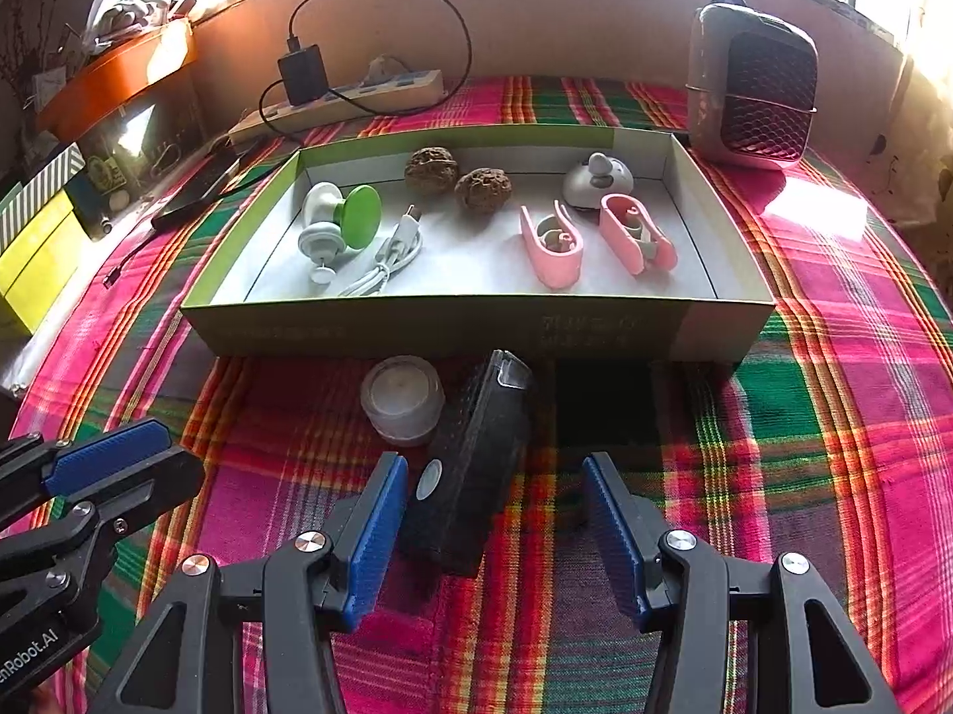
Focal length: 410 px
**Question:** Between the pink clip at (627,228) and the image centre, which has the smaller pixel x-coordinate, the object or the centre?
**Answer:** the centre

**Question:** If the two objects were actually the same size, which would look bigger in the image, the pink clip or the power strip?
**Answer:** the pink clip

**Question:** Tapping the pink clip on its right edge sends it which way, toward the centre or away from the centre of the image?
**Answer:** toward the centre

**Question:** With two side-by-side cameras at this spot, which would have the smaller pixel offset between views: the pink clip or the power strip?
**Answer:** the power strip

